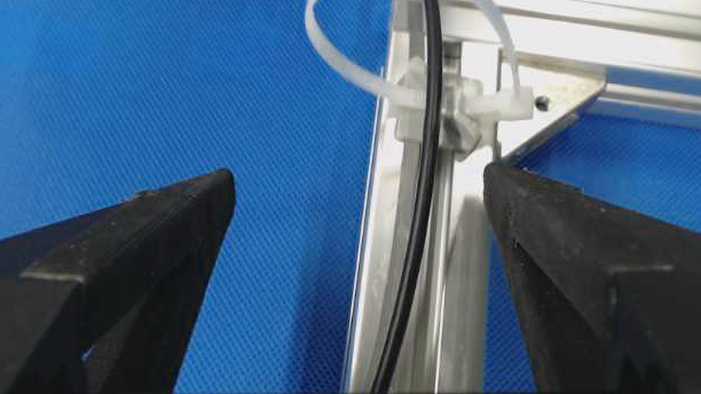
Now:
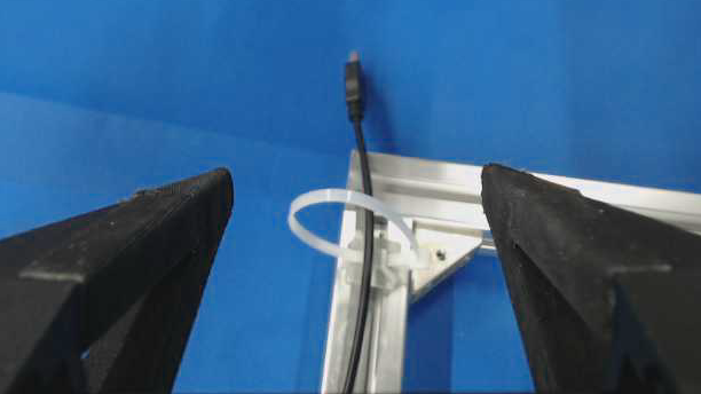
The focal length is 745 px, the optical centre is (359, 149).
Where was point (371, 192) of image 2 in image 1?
[434, 7]
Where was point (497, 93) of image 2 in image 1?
out of view
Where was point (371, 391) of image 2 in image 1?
[437, 307]
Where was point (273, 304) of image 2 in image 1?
[282, 179]
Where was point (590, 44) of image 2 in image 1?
out of view
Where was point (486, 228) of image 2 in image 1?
[614, 63]
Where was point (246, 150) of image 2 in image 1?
out of view
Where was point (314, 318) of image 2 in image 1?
[343, 201]
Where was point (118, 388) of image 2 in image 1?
on the gripper
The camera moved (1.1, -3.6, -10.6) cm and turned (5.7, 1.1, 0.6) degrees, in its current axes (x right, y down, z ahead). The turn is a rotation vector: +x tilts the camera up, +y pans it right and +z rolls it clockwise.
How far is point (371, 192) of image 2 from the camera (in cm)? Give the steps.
In image 1: (434, 7)
Lens distortion: small
Corrected for the turn = (434, 7) rotated by (-5.7, -1.1, -0.6) degrees = (418, 82)
Disparity in y = 82 - 192 = -110 px
Pixels from centre = 82 - 149 = -67 px
Depth = (focal length · move down - pixels from centre · move ahead) / disparity = (745 · (-3.6) - (-67) · (-10.6)) / (-110) = (-2682 - 710.2) / (-110) = -3392.2 / (-110) = 30.8 cm
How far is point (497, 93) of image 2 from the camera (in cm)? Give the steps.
In image 1: out of view, so can't triangulate
Depth by eye ≈ 37.7 cm
